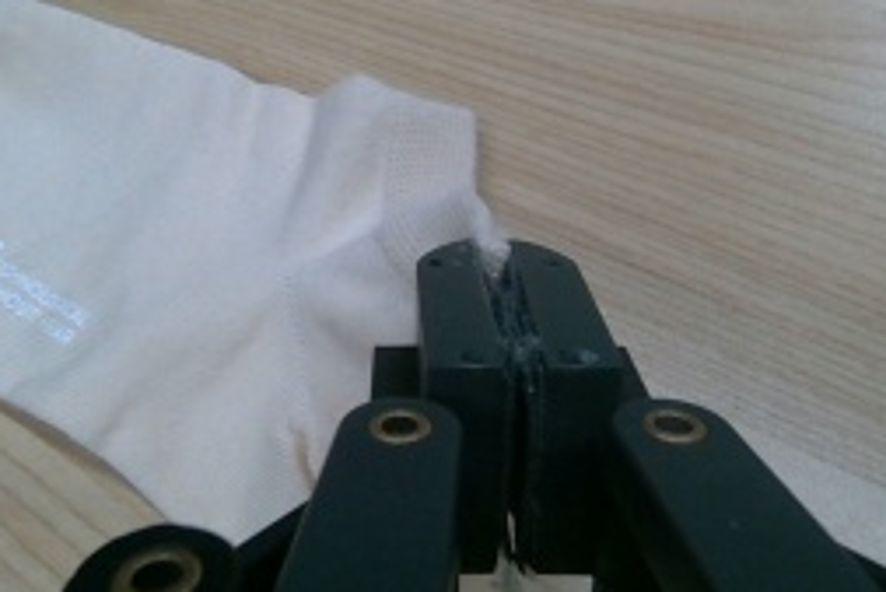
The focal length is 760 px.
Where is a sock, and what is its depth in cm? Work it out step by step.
Pixel: (124, 225)
Endpoints: (8, 402), (221, 64)
Size in pixels = √((221 - 8)² + (402 - 64)²) = 400 px
Actual size ≈ 8.5 cm
Distance from the camera = focal length × actual size / size in pixels = 760 × 8.5 / 400 = 16.1 cm
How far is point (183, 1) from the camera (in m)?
0.191
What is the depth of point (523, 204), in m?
0.147
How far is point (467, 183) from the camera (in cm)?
14.2
